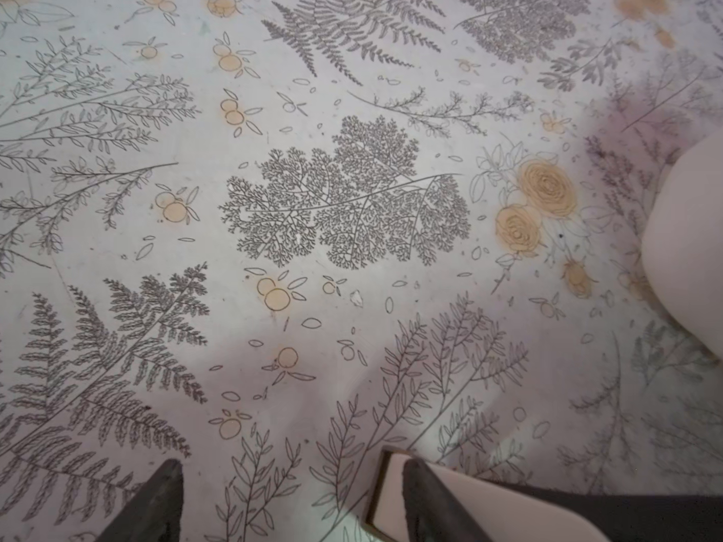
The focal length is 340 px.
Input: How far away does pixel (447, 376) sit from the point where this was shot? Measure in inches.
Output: I'd say 6.5 in.
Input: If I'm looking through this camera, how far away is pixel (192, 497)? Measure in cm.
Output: I'd say 11.1 cm.
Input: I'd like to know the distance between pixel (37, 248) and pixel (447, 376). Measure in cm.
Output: 18.3 cm or so.
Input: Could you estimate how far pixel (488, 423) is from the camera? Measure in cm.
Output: Somewhere near 16.3 cm.
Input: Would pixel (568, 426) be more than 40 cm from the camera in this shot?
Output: Nope.
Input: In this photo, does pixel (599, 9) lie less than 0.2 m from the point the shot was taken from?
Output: Nope.
